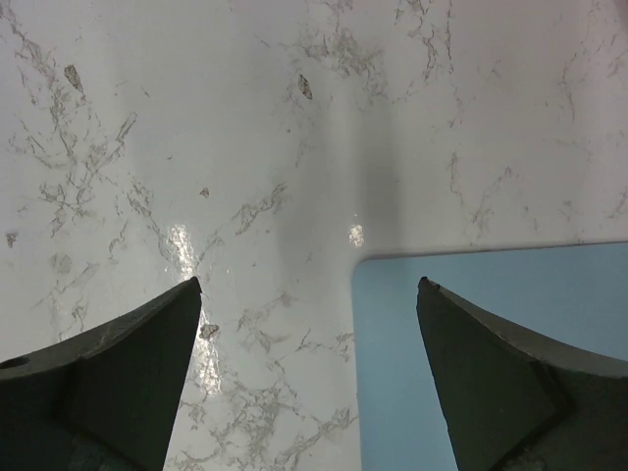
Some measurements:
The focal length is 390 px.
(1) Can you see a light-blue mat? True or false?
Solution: true
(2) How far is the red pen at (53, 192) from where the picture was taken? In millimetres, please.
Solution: The camera can't see the red pen from here.
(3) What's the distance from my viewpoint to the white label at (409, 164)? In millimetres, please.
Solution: I can't see the white label here.
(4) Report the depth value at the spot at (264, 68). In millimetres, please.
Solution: 208 millimeters, roughly.
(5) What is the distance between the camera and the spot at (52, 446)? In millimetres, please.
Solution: Approximately 66 millimeters.
